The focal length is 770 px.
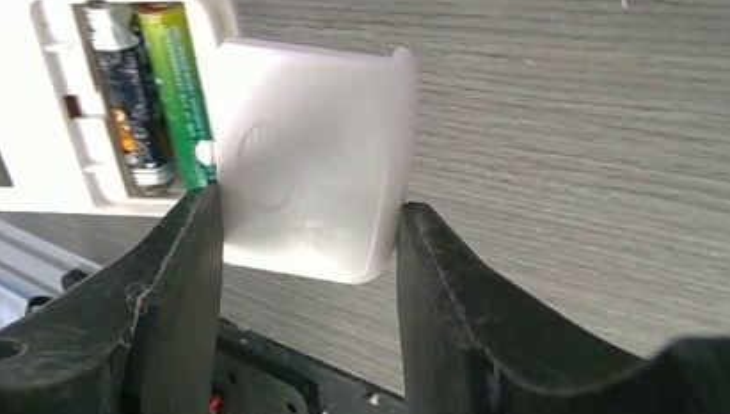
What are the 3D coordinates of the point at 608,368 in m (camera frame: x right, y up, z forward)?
(0.023, -0.015, 0.075)

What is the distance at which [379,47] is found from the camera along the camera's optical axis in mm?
243

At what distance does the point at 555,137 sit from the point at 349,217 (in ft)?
0.328

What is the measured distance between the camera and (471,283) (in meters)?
0.103

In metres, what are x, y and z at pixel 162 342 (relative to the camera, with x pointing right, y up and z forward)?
(-0.023, -0.015, 0.087)

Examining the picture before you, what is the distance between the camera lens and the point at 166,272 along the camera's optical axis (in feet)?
0.333

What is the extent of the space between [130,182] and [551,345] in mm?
99

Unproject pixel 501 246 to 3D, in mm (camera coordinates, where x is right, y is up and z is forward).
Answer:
(44, -12, 255)

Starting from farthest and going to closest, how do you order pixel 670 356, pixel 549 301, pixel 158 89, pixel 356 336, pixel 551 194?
pixel 356 336 > pixel 549 301 > pixel 551 194 > pixel 158 89 > pixel 670 356

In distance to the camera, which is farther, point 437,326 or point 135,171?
point 135,171

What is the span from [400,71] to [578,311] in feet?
0.479

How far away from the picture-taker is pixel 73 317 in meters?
0.087

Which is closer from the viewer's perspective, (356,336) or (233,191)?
(233,191)

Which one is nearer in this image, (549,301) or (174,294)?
(174,294)

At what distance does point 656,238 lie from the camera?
21.9cm

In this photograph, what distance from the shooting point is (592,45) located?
0.201m

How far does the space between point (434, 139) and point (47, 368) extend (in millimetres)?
191

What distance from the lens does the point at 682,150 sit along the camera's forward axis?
201 mm

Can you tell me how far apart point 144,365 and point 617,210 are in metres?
0.172

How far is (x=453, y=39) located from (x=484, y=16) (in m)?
0.013

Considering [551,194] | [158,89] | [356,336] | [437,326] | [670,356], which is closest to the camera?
[670,356]

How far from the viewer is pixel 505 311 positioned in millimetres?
93

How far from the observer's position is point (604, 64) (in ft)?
0.662
